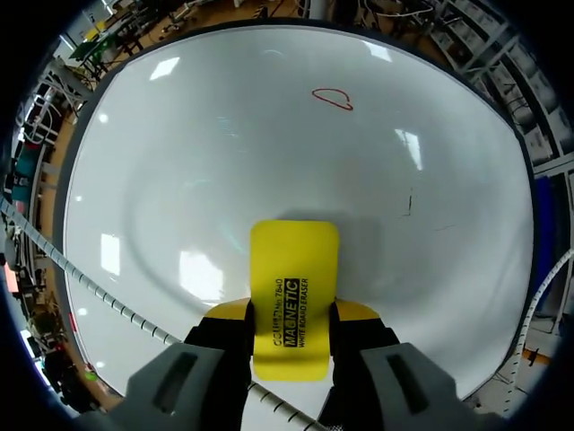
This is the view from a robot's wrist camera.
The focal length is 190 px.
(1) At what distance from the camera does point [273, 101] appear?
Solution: About 13.9 centimeters.
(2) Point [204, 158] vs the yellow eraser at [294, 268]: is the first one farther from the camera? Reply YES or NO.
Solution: YES.
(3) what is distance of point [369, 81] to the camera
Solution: About 14.3 centimeters.
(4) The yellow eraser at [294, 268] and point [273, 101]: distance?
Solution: About 13.6 centimeters.
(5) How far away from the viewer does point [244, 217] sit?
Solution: About 13.0 centimeters.
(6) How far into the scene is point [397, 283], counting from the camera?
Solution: About 12.6 centimeters.
